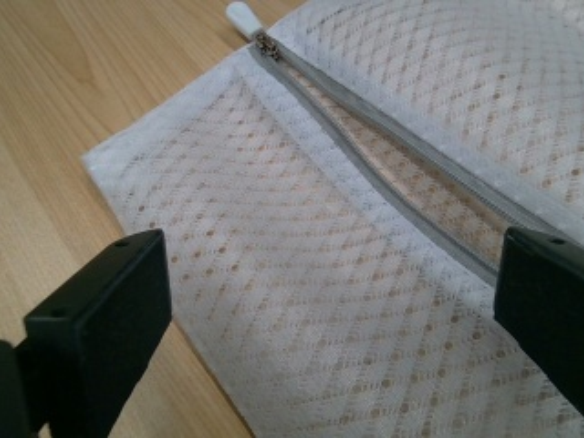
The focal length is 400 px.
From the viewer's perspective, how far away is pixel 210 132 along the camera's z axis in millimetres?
149

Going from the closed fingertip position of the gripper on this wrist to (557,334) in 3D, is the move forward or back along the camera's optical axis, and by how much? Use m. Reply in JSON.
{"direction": "back", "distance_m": 0.039}

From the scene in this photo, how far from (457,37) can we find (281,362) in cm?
13.4

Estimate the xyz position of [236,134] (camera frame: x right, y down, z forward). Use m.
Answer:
(-0.021, -0.032, 0.150)

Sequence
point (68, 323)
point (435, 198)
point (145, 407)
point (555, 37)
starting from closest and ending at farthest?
point (68, 323)
point (145, 407)
point (435, 198)
point (555, 37)

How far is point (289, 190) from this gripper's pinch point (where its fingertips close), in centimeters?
3.4

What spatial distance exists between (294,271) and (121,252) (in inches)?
2.35

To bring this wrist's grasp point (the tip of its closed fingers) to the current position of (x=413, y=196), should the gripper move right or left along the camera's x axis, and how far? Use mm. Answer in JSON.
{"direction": "right", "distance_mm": 32}

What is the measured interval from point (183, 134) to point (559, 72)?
0.140 meters

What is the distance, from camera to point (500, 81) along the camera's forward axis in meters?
0.140

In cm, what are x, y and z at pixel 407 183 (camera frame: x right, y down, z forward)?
(4.1, -1.2, 13.8)

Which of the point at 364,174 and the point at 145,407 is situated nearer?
the point at 145,407

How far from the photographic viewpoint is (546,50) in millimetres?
150

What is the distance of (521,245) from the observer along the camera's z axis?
8.1cm

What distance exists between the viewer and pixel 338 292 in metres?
0.122

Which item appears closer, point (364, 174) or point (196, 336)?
point (196, 336)

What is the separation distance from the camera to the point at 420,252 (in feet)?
0.414

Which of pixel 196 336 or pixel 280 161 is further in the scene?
pixel 280 161

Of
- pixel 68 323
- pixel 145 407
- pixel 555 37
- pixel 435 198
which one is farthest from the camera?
pixel 555 37

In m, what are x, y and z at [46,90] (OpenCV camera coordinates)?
(-0.100, -0.052, 0.161)

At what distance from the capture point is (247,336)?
0.117 m

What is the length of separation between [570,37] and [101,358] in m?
0.199

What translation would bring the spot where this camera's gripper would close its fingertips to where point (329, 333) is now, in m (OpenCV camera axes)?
(0.001, 0.027, 0.005)

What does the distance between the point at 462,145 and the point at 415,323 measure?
0.064 m

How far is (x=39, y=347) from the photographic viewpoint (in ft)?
0.188

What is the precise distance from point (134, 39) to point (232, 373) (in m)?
0.145

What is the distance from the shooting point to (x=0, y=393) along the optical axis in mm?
49
